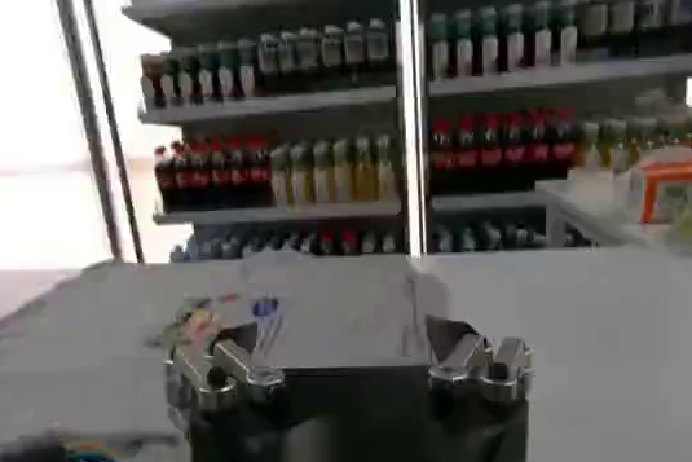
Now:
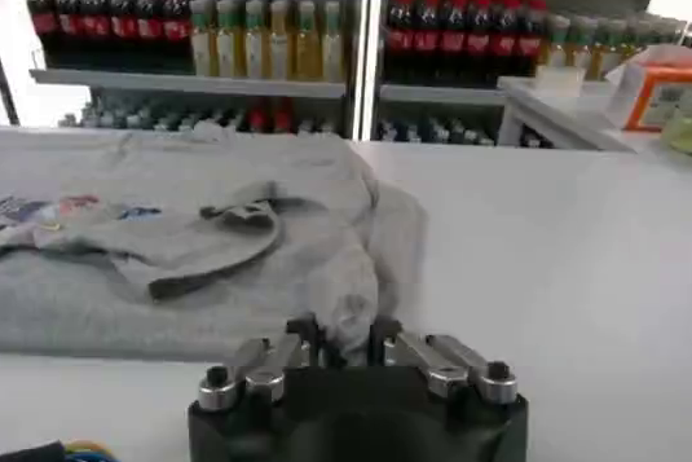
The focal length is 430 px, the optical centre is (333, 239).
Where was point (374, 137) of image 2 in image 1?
[429, 245]
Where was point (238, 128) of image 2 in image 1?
[311, 246]
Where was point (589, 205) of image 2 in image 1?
[578, 296]
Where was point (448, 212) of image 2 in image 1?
[456, 310]
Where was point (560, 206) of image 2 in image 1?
[552, 299]
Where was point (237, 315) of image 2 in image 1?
hidden
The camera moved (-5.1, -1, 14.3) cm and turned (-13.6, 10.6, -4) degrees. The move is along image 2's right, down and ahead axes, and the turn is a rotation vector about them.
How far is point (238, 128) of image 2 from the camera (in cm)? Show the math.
In image 1: (311, 246)
Lens distortion: small
Without the rotation = (311, 246) rotated by (13.6, -10.6, 4) degrees = (231, 136)
Parallax in y = 136 - 128 = 8 px, too small to triangulate
Estimated depth ≈ 126.9 cm
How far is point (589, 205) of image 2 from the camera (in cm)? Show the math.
In image 1: (578, 296)
Lens distortion: small
Without the rotation = (578, 296) rotated by (13.6, -10.6, 4) degrees = (480, 206)
Parallax in x = 480 - 589 = -109 px
Pixels from centre = 480 - 333 = 147 px
Depth = (focal length · move right - pixels from centre · move ahead) / parallax = (430 · (-5.1) - 147 · 14.3) / (-109) = (-2193 - 2102.1) / (-109) = -4295.1 / (-109) = 39.4 cm
